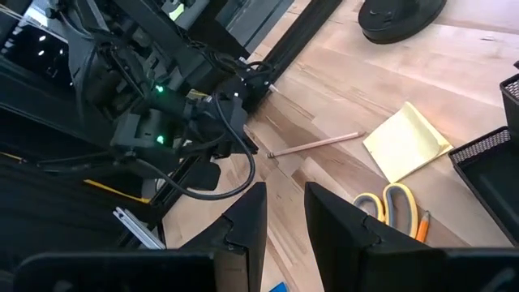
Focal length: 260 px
1. If the camera were level and pointing due south, would the orange pencil at (424, 223) be toward the east or west?
West.
2. Should someone behind the camera, looking the same way, grab the orange pencil at (424, 223) with their left or right hand to avoid reaching across their body?
Right.
3. Suppose the scissors at (395, 189) were carried across to the other side of the gripper. Would the gripper then be to the left of it, as the camera sees it?
No.
